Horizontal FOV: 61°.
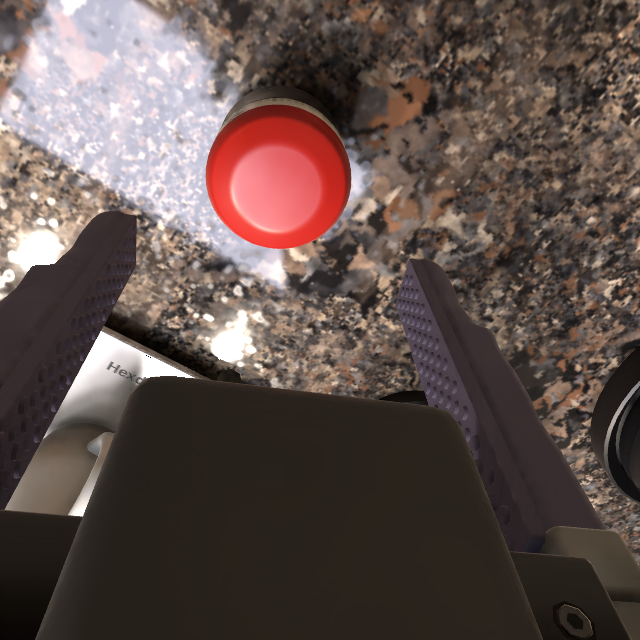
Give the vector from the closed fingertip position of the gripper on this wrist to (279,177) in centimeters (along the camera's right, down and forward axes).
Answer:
(-0.2, -4.0, 5.5)

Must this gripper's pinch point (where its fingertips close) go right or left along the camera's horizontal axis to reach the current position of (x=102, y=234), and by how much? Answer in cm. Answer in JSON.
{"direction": "left", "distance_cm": 4.2}

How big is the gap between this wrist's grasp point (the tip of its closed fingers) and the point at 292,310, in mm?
161

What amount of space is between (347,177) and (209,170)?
0.057 m

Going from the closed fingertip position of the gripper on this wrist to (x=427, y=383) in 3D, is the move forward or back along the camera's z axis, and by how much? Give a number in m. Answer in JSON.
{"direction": "back", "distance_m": 0.032}

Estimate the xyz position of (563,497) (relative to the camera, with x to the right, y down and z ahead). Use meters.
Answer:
(0.040, 0.029, 0.091)

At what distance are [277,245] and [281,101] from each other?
0.059 metres

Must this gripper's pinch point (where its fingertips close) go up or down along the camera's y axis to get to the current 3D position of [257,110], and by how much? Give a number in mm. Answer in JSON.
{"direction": "up", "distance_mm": 65}

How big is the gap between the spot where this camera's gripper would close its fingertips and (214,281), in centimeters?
15.5

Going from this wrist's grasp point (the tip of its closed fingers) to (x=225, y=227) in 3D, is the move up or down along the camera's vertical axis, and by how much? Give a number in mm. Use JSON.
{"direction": "up", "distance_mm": 33}

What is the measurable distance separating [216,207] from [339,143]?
58mm

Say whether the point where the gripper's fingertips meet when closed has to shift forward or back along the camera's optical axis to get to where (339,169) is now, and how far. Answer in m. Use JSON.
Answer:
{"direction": "forward", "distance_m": 0.058}

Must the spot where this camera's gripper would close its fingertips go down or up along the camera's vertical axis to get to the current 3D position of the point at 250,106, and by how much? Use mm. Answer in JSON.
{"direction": "up", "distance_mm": 70}

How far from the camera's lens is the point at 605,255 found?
318mm

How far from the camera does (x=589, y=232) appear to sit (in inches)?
12.21

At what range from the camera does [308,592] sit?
0.034 m

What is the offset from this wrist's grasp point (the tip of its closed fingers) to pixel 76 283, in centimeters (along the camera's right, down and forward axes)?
(-3.9, 1.0, -4.7)

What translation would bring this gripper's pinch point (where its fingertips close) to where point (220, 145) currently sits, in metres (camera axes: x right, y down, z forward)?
(-0.026, -0.052, 0.052)

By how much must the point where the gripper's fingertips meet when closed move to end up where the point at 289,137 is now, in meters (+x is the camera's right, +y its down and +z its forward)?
(0.002, -0.054, 0.048)

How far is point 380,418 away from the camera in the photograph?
50 mm
